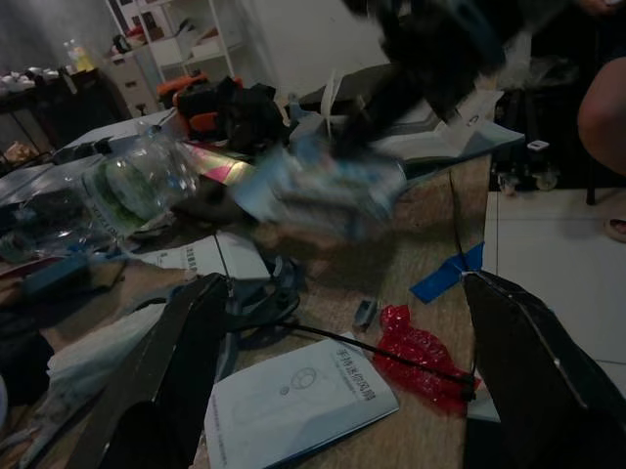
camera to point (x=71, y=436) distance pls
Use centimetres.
That's 21.9 centimetres.

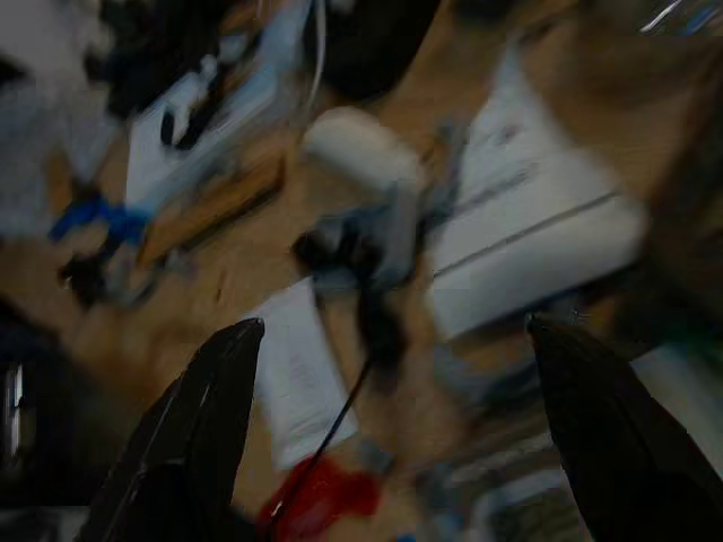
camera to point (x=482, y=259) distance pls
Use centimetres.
That's 17.2 centimetres.

